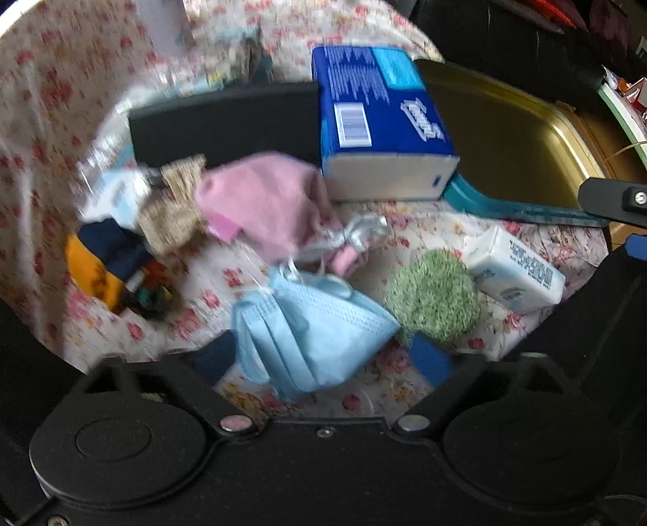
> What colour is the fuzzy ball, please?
The fuzzy ball is green.
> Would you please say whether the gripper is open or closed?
The gripper is open, with a clear gap between its two fingers.
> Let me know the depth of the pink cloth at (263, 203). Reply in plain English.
From where the picture was taken, the pink cloth at (263, 203) is about 16 cm away.
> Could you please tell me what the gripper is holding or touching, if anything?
The gripper doesn't appear to be holding anything, though a face mask lies between its fingertips.
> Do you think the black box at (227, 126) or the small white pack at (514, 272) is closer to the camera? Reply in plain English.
In this photo, of the black box at (227, 126) and the small white pack at (514, 272), the one closer to the camera is the small white pack.
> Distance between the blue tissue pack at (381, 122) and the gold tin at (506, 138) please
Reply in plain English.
Between the blue tissue pack at (381, 122) and the gold tin at (506, 138), the distance is 21 cm.
